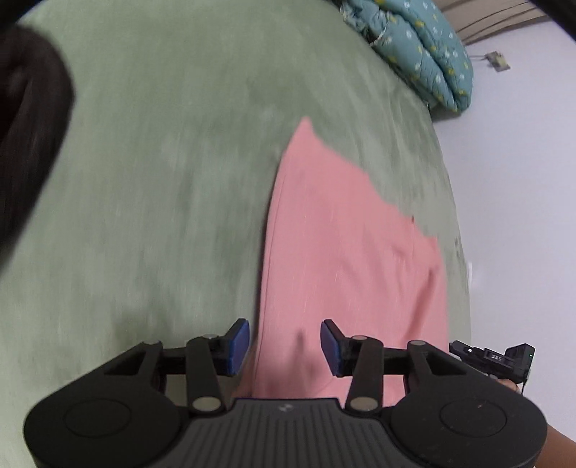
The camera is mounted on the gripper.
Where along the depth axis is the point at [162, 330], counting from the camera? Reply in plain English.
Roughly 0.150 m.

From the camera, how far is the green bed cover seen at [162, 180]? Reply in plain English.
Roughly 0.164 m.

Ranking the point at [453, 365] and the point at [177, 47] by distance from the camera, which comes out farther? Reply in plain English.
The point at [177, 47] is further.

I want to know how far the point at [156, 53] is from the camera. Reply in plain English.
0.164 m or so.

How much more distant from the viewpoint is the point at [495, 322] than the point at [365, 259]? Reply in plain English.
by 0.371 m

